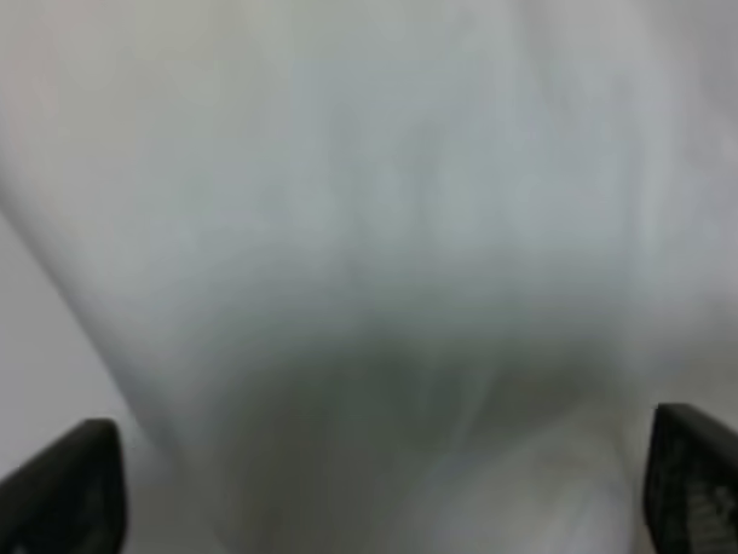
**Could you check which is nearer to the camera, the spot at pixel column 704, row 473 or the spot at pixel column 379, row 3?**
the spot at pixel column 704, row 473

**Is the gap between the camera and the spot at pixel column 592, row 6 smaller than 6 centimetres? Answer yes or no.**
no

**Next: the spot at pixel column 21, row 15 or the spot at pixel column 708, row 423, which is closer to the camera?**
the spot at pixel column 708, row 423

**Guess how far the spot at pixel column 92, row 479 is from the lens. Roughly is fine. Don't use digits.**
eleven centimetres

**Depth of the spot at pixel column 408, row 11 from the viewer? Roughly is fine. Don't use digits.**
fourteen centimetres

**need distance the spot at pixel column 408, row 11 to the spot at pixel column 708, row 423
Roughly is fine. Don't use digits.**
nine centimetres

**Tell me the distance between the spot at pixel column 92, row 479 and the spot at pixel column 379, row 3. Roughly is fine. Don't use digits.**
ten centimetres

